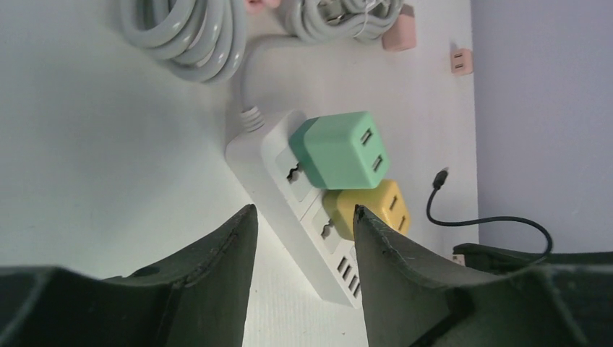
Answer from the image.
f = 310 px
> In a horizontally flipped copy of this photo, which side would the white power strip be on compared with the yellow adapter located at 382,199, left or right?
right
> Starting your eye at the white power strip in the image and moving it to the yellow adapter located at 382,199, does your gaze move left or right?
right
